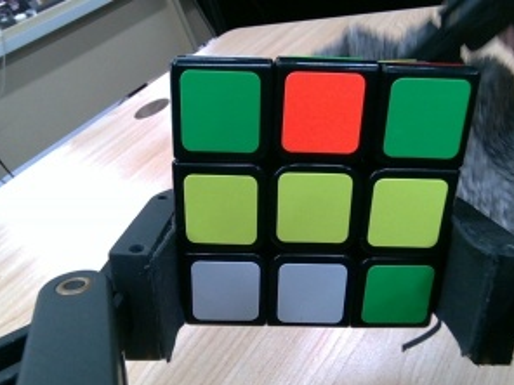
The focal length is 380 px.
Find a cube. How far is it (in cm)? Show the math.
Position in the image: (322, 189)
Endpoints: (173, 189), (453, 194)
Apparent size = √((453 - 173)² + (194 - 189)²) = 280 px
Real size ≈ 6.1 cm
Distance = focal length × real size / apparent size = 380 × 6.1 / 280 = 8.3 cm
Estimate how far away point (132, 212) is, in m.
0.307
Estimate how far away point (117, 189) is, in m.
0.347
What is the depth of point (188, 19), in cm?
178.9
